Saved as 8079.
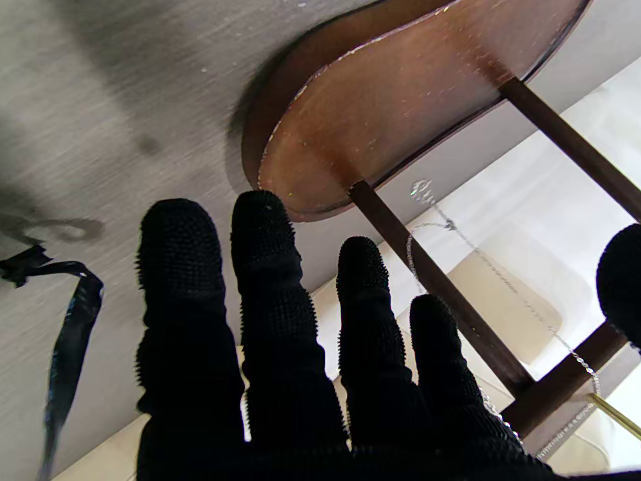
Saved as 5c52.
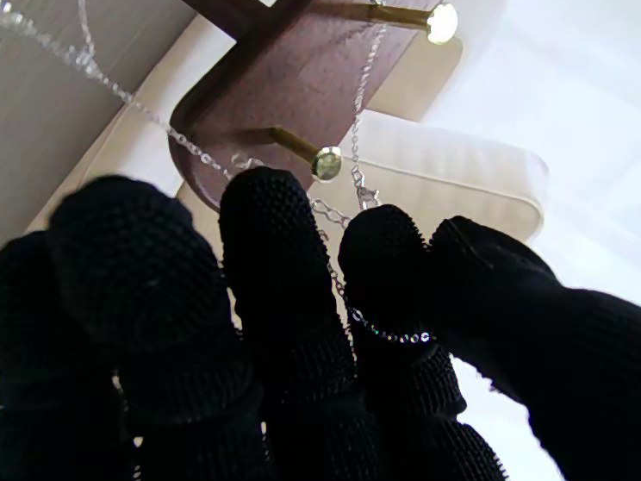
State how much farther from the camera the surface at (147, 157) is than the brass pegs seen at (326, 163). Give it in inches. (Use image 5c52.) 7.4 inches.
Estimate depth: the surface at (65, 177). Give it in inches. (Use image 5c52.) Estimated at 13.6 inches.
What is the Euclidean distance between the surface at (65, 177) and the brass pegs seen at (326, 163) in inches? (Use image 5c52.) Around 11.0 inches, point to point.
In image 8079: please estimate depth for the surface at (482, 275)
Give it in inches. About 14.9 inches from the camera.
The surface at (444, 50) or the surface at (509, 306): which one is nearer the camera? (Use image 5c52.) the surface at (509, 306)
